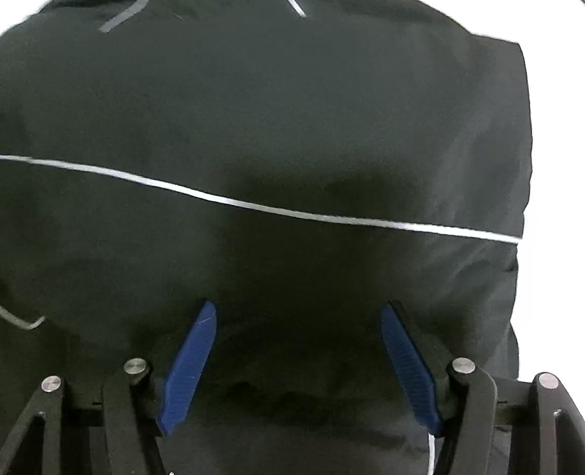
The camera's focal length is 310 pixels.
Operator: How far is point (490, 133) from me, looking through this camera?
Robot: 16.5 cm.
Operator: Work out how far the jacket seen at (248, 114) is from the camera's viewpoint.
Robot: 16.6 cm.
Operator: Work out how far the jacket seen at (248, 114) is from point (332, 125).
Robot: 4.7 cm.
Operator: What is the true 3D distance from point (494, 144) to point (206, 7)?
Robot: 22.7 cm.
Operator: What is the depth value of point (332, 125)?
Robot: 16.5 cm.
